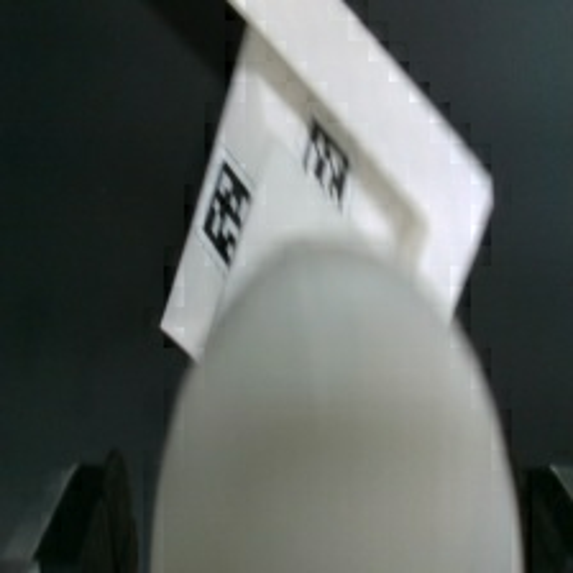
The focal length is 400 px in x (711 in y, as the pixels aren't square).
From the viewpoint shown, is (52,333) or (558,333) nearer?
(52,333)

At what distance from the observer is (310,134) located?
0.176 meters

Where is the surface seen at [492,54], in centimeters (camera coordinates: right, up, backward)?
(9.5, 6.0, -19.1)

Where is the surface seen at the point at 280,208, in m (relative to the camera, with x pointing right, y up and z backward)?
(-0.003, 0.014, -0.132)

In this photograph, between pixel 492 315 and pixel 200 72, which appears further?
pixel 492 315

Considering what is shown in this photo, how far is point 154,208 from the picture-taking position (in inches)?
7.43

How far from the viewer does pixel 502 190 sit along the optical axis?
201 millimetres

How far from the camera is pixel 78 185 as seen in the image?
0.605ft

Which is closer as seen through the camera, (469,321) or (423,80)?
(423,80)

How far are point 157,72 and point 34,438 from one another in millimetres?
119

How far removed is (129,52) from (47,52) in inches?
1.36

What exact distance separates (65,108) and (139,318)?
0.202ft

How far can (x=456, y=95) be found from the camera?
19.3cm

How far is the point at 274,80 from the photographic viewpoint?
172 millimetres

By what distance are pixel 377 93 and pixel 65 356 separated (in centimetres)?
16.0

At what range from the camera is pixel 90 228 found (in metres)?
0.188

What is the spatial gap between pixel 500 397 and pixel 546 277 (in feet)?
0.138

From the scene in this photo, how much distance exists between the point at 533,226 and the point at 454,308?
45mm

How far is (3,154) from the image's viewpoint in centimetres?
18.0

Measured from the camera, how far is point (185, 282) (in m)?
0.183

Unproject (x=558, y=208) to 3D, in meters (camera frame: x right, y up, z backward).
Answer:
(0.136, 0.021, -0.205)
